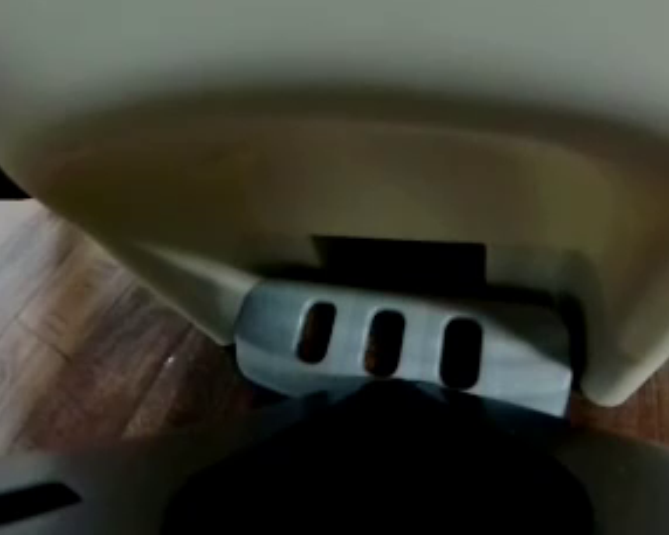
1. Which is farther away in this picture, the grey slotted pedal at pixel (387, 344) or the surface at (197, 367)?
The surface at (197, 367) is further.
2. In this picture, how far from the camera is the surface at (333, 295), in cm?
The camera is 11.5 centimeters from the surface at (333, 295).
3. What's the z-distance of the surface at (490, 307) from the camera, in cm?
10.5 centimeters, roughly.
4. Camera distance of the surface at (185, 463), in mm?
Maybe 76 millimeters.
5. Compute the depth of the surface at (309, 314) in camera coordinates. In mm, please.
Depth: 117 millimeters.
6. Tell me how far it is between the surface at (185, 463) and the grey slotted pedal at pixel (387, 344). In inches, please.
Around 2.6 inches, point to point.
